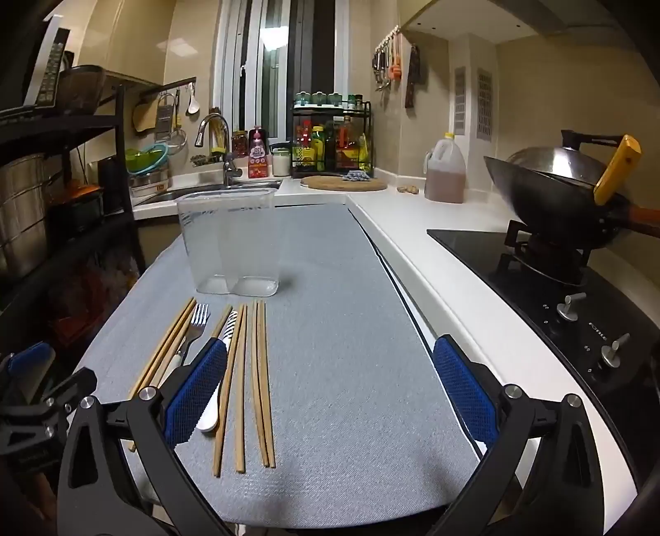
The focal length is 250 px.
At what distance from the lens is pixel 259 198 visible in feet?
1.020

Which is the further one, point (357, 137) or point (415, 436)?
point (357, 137)

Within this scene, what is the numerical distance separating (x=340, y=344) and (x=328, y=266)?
0.631 ft

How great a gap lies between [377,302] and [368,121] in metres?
1.130

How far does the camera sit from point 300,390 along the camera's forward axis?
230 millimetres

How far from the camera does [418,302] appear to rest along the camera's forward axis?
0.325m

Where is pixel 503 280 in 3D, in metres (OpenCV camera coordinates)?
(0.251, 0.016, 0.305)

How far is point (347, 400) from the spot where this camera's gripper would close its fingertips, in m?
0.127

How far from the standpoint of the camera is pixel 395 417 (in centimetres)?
19.9

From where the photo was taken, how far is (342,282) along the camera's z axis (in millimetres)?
410

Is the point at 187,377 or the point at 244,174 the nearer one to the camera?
the point at 187,377

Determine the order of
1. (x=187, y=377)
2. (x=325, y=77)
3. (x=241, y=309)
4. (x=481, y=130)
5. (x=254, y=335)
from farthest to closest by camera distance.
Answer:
(x=325, y=77) > (x=481, y=130) > (x=241, y=309) > (x=254, y=335) > (x=187, y=377)

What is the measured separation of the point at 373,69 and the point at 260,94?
0.645 metres

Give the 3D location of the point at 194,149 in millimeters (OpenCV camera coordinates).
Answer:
(-756, -673, 1157)

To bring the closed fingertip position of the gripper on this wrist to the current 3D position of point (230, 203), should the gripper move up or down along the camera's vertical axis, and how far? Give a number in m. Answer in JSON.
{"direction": "up", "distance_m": 0.125}

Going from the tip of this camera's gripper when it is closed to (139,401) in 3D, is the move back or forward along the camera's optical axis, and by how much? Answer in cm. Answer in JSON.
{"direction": "back", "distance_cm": 7.2}

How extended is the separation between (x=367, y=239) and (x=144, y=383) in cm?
50.2

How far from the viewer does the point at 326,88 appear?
117.7cm

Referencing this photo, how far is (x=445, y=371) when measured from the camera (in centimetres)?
9.7

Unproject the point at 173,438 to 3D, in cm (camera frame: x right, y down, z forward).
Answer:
(-4.8, 5.2, 5.4)

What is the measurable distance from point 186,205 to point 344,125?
106.2 centimetres

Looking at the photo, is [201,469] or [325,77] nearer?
[201,469]

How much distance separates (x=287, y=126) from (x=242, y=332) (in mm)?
1324

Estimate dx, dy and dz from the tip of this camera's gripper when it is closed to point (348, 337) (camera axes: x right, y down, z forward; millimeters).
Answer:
(22, 45, 171)

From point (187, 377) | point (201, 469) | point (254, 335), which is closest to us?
point (187, 377)

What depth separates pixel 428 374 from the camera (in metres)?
0.242

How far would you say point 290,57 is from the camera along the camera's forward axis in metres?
1.065
